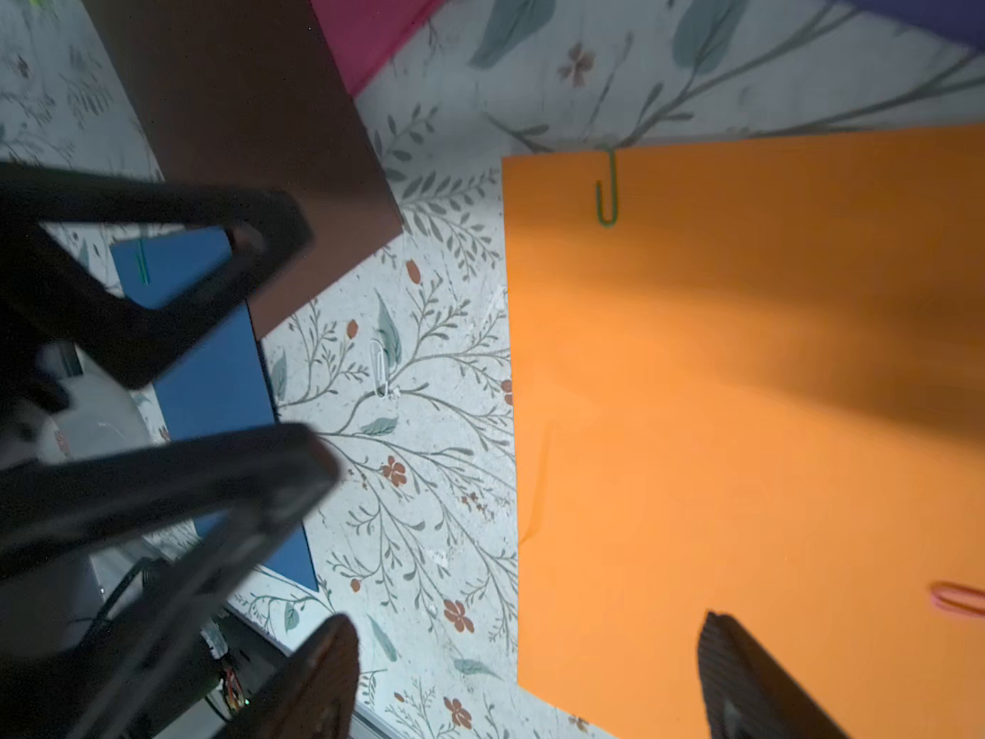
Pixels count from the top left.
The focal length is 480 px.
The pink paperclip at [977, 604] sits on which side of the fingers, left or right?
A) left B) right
B)
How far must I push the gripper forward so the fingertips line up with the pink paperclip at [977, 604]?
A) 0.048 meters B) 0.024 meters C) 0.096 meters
B)
